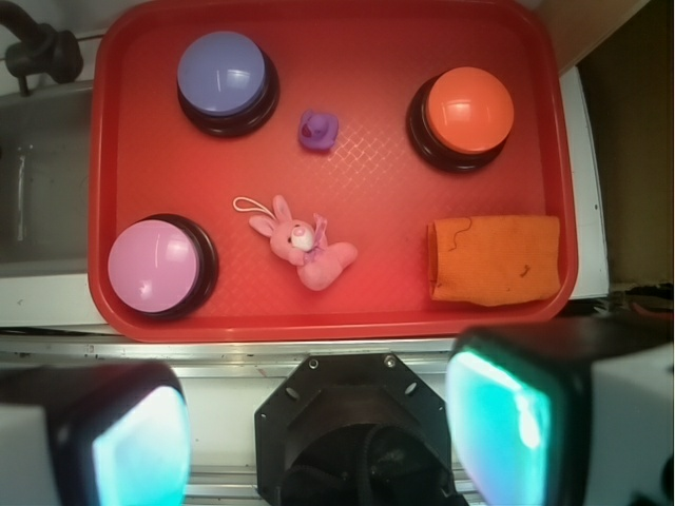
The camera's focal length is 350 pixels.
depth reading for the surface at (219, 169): 295 millimeters
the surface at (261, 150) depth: 297 millimeters
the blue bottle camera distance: no blue bottle visible
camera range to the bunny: 261 millimeters
